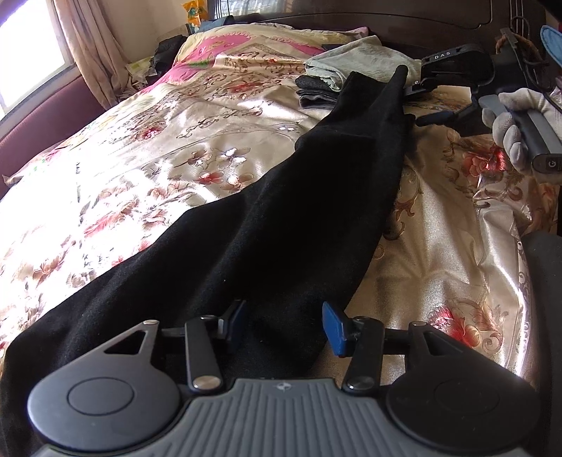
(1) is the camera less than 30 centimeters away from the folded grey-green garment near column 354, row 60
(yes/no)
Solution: no
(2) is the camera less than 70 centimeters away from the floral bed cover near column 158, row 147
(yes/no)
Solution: yes
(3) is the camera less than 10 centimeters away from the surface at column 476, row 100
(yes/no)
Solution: no
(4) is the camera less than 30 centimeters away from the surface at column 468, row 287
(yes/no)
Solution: yes
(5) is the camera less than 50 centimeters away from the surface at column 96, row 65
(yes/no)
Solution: no
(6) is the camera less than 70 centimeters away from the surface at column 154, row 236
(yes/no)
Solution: yes
